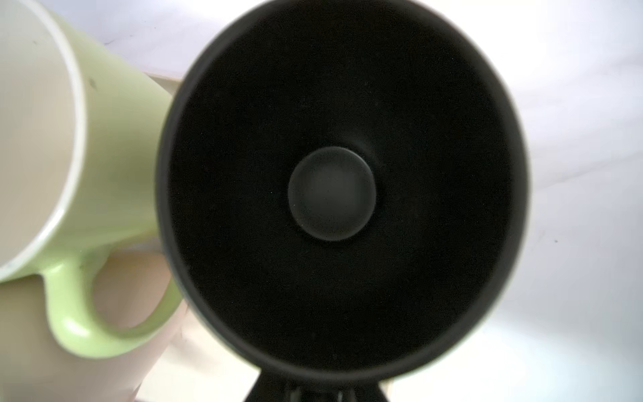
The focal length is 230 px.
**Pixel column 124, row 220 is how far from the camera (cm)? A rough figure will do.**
about 8cm

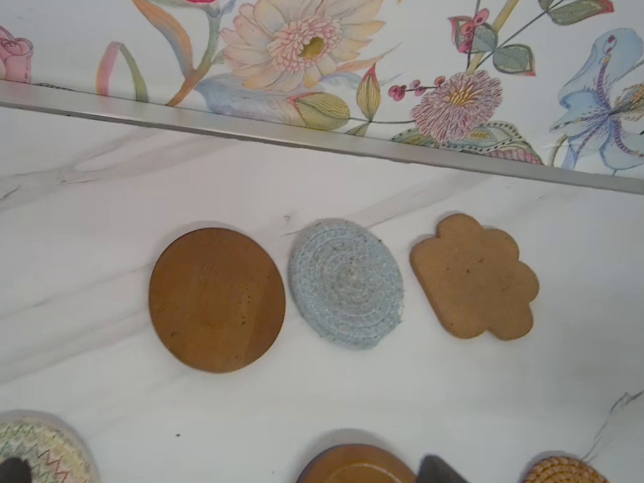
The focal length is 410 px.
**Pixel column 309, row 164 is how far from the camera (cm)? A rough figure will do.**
about 41cm

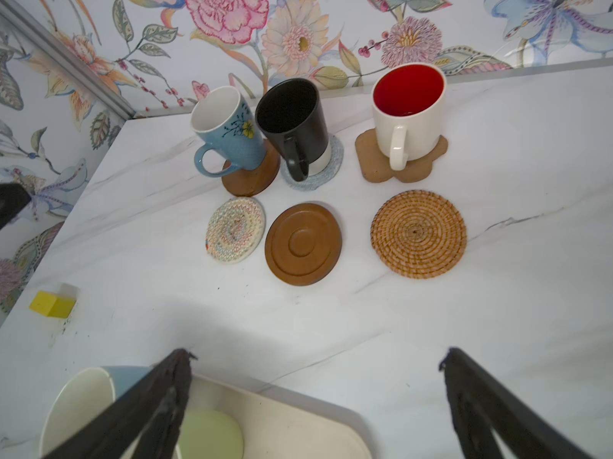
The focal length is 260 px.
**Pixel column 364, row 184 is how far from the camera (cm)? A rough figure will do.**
about 36cm

